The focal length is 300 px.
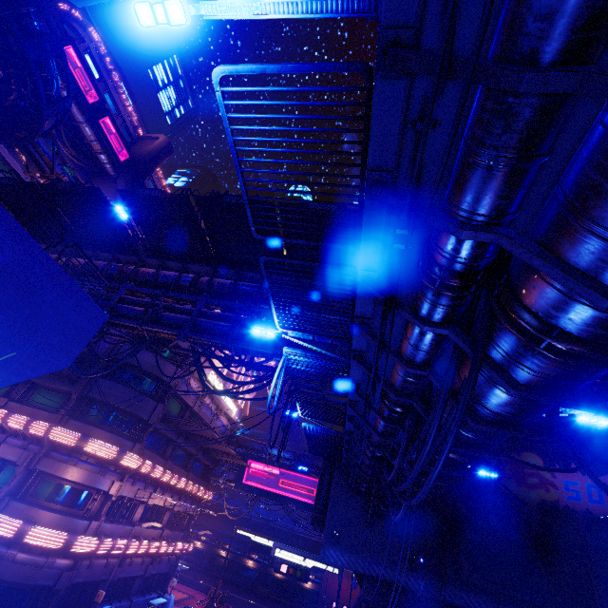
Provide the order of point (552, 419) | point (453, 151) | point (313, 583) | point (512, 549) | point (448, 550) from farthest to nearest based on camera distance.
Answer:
point (313, 583) → point (448, 550) → point (512, 549) → point (552, 419) → point (453, 151)

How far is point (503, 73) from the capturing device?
98.7 inches

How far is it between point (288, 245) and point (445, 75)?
12.9 metres

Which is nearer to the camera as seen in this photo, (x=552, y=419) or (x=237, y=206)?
(x=552, y=419)

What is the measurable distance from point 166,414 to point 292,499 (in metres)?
22.1

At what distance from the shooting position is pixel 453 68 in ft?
9.05

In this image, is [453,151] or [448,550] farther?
[448,550]

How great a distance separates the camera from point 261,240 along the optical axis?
51.4 feet

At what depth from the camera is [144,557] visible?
25.0 m

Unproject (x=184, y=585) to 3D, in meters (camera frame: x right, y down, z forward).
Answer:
(-14.58, 34.46, 37.19)

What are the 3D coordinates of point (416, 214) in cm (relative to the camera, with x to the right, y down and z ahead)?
(147, -117, 396)

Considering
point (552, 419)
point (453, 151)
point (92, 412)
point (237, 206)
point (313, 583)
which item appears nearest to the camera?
point (453, 151)

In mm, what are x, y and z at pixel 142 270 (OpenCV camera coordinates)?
(-9765, -2033, 18328)

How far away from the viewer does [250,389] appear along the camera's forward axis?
13836 mm

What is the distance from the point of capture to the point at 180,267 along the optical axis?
18.4 m

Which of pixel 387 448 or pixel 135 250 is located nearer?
pixel 387 448

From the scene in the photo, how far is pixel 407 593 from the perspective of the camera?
17.2m

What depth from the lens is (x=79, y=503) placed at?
1906cm

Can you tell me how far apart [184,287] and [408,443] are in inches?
547

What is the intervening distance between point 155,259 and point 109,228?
10.4ft

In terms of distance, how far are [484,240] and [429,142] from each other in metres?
1.49

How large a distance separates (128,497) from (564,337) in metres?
27.9

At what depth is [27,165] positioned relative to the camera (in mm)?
23078
